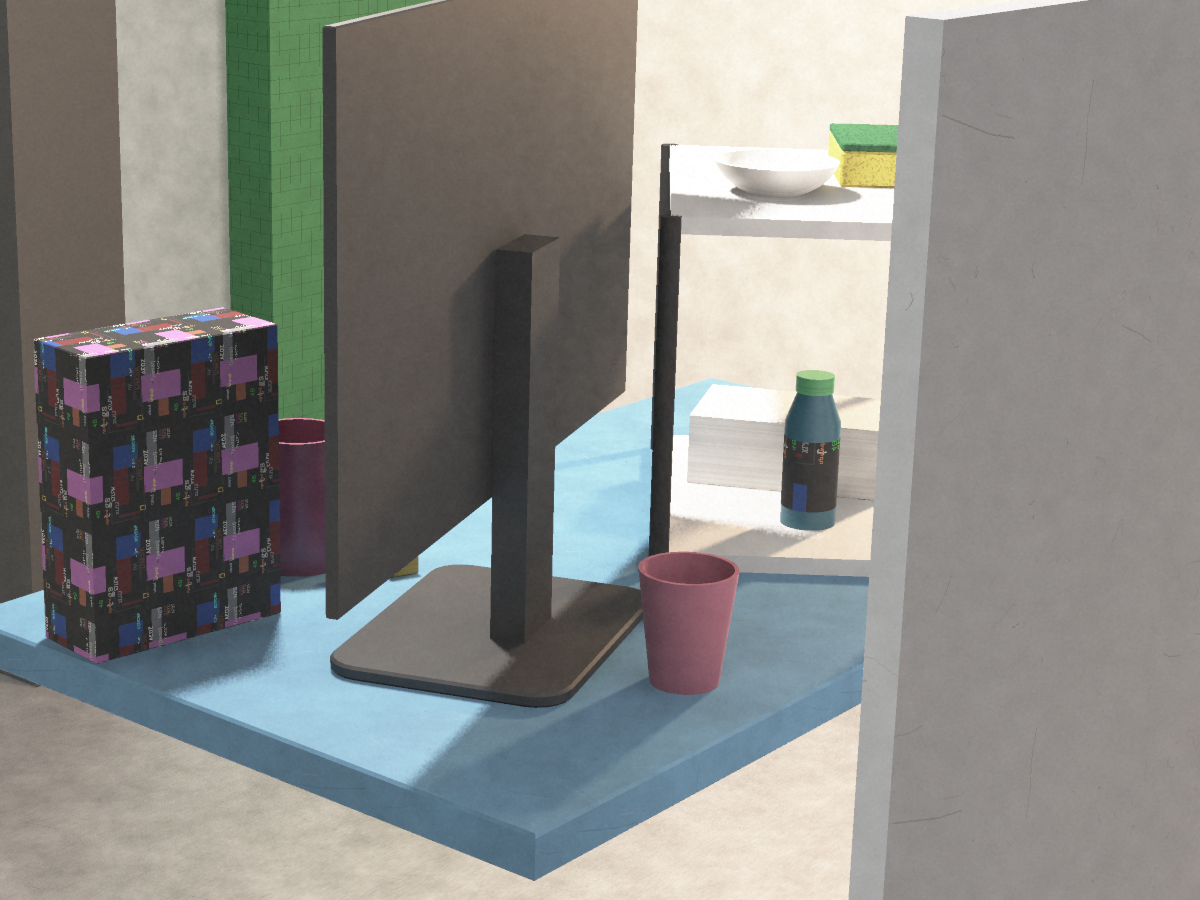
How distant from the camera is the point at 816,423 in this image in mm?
1806

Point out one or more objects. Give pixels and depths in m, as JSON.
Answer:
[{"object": "bottle", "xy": [811, 454], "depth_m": 1.812}, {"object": "box", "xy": [158, 480], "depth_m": 1.561}]

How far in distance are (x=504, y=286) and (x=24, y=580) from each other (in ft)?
6.304

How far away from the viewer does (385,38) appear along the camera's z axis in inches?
51.74

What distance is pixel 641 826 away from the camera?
9.647ft

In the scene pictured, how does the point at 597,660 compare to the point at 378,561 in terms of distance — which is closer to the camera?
the point at 378,561

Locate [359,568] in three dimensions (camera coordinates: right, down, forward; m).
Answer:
(-0.140, 0.069, 1.367)

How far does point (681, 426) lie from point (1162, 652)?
0.806 meters

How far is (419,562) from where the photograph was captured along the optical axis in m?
1.772

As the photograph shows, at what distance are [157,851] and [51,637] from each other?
130.1cm

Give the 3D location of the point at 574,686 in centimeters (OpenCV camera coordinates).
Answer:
(-1.7, 15.4, 152.5)

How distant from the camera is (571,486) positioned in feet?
6.450

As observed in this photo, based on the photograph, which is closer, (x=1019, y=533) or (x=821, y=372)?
(x=1019, y=533)

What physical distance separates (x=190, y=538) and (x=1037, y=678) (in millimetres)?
610

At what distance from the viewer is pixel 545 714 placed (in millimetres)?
1500

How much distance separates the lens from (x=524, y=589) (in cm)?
157.9

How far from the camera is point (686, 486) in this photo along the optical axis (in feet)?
6.334

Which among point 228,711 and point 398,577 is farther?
point 398,577
